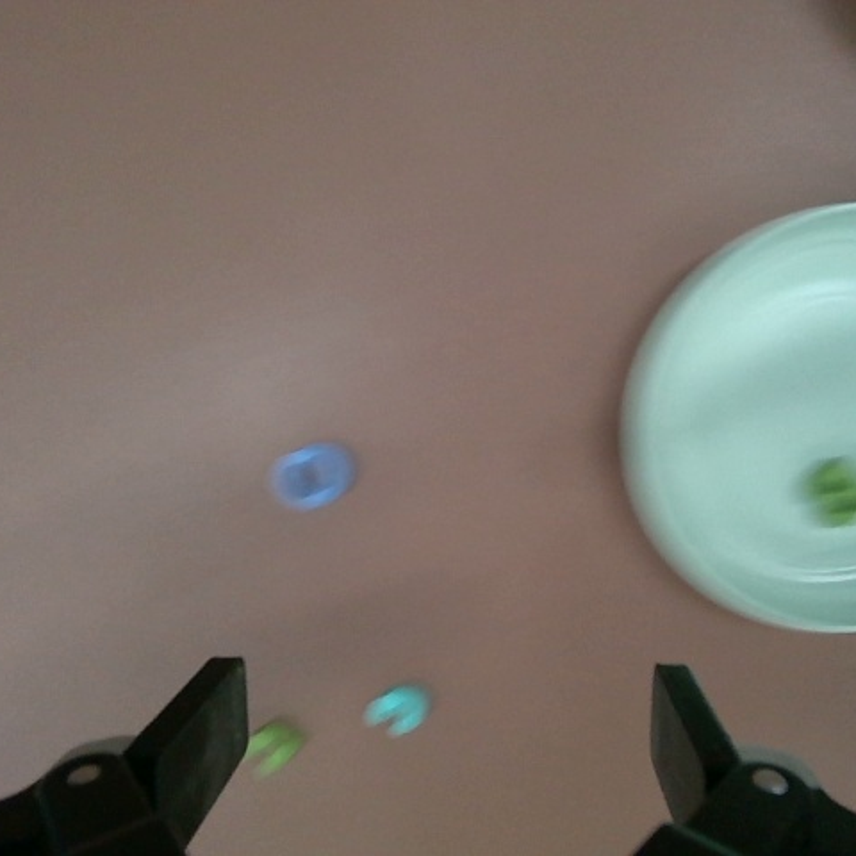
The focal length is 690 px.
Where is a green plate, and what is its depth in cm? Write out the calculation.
Pixel: (773, 337)
Endpoints: (839, 205), (839, 632)
Span in pixels = 632 - 205 = 427 px
True span ≈ 19.8 cm
Distance from the camera = focal length × true span / span in pixels = 690 × 19.8 / 427 = 32.0 cm
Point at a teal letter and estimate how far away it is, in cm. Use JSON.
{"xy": [395, 712], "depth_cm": 36.3}
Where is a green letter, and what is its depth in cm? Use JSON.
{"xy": [275, 746], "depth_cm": 37.0}
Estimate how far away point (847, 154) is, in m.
0.30
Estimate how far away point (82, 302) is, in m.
0.34
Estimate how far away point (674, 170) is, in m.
0.31
